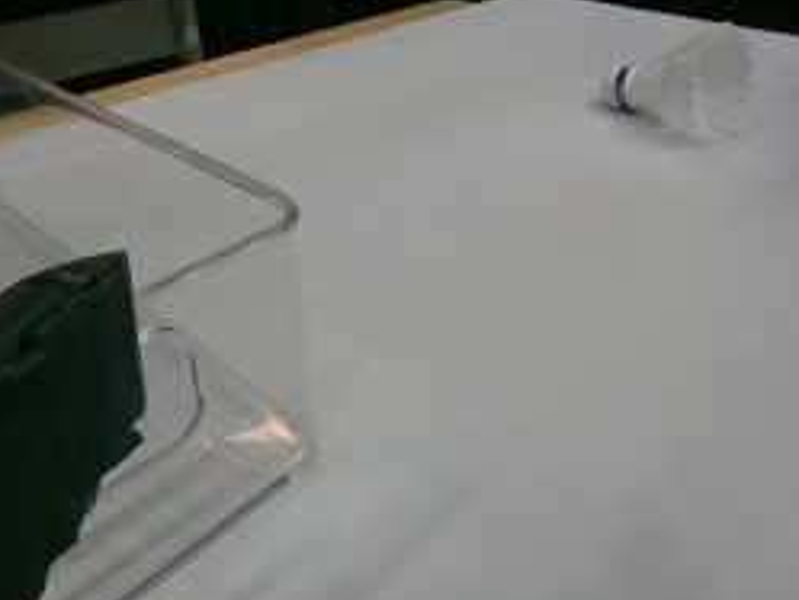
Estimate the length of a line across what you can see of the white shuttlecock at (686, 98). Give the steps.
Actual span ≈ 5.2 cm
Opposite edges: (668, 57), (705, 142)
Span in pixels = √((705 − 668)² + (142 − 57)²) = 93 px
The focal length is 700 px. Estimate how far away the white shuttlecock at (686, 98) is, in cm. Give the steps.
Distance = focal length × actual span ÷ span in pixels = 700 × 5.2 ÷ 93 = 39.1 cm
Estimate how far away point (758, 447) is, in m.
0.201
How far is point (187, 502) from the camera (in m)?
0.169
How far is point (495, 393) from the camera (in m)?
0.220
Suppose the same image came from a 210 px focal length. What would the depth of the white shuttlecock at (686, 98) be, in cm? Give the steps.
Distance = focal length × actual span ÷ span in pixels = 210 × 5.2 ÷ 93 = 11.7 cm
